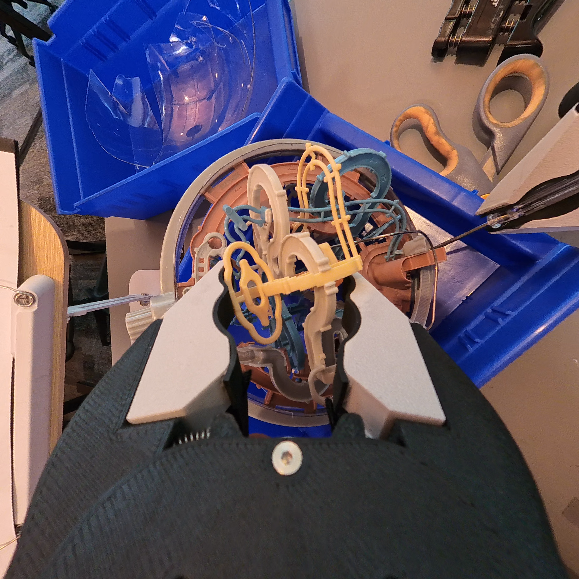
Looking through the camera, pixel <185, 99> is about 28.1cm away.
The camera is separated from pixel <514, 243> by 16.4cm.
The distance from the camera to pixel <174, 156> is 21.1cm.
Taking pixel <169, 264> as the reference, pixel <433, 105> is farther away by 6.8cm.
